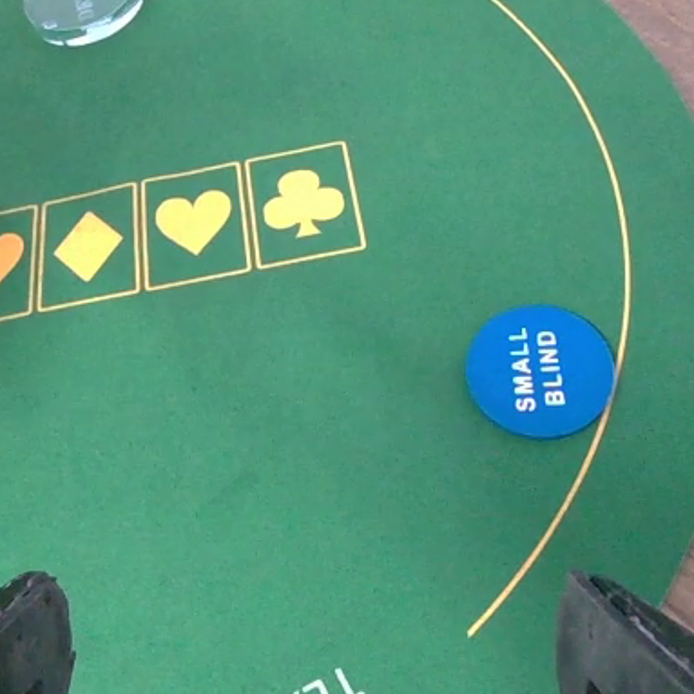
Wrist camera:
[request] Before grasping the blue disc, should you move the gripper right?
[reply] Yes.
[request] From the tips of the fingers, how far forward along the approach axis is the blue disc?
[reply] 14.6cm.
